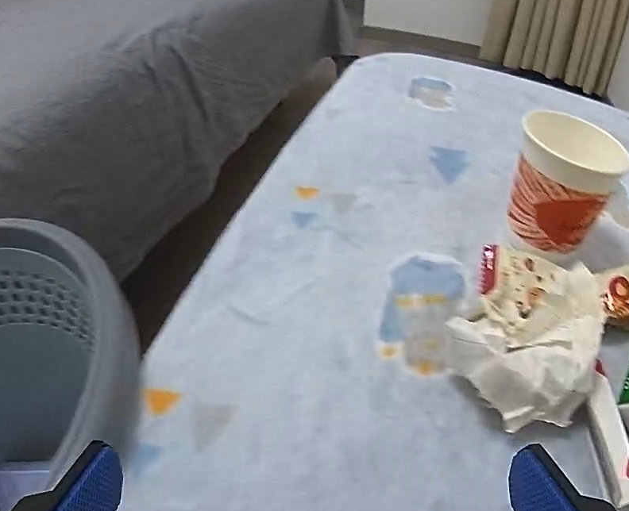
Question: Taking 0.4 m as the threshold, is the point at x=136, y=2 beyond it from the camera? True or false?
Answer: True

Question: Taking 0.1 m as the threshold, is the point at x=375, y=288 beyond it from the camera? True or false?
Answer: True

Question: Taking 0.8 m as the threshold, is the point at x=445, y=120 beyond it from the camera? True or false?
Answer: False

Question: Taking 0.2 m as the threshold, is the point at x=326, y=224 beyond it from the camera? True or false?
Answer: True

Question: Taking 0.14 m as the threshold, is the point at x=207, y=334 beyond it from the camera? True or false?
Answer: True

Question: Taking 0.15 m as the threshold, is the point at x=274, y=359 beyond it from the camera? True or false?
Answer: True

